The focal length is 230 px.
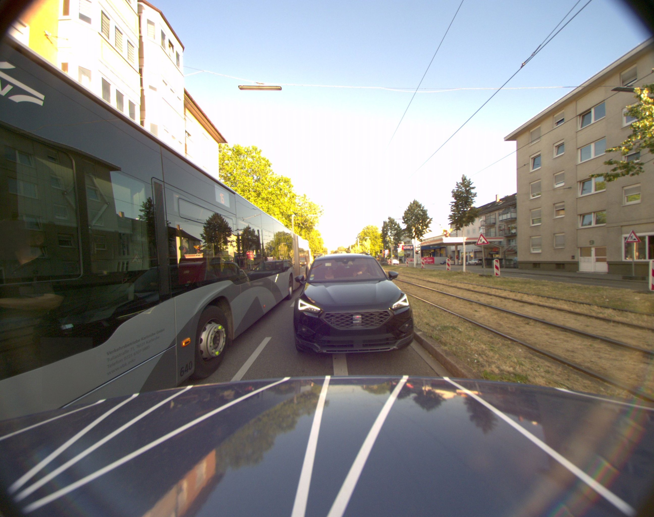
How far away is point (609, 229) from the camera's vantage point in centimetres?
1673

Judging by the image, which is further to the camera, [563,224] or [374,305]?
[563,224]

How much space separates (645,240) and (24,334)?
26249 millimetres

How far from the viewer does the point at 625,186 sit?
1586cm

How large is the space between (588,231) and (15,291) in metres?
28.2

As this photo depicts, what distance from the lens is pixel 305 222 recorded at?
179 ft

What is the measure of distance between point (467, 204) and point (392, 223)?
20.1 m

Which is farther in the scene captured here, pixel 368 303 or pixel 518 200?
pixel 518 200

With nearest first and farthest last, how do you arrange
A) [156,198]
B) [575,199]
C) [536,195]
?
1. [156,198]
2. [575,199]
3. [536,195]

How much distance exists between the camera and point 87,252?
1.59 meters

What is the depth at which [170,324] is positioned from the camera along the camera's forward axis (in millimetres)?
2354

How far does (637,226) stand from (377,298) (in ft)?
76.1

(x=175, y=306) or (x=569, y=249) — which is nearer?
(x=175, y=306)

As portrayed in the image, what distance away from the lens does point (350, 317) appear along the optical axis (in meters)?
3.05

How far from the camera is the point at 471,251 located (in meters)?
59.0

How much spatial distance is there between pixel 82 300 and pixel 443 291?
37.4 ft

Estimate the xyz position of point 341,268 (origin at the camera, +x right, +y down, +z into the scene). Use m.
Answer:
(0.28, 0.15, 4.75)

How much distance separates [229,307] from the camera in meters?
3.65

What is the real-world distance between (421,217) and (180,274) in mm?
27205

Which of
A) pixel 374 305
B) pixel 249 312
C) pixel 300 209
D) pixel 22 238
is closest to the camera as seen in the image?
pixel 22 238

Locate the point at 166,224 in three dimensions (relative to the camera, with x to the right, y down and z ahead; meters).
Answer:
(-1.68, -0.38, 2.38)

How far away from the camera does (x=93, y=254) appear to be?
1.67m

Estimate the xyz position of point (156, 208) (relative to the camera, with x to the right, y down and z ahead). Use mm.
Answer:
(-1673, -512, 2231)
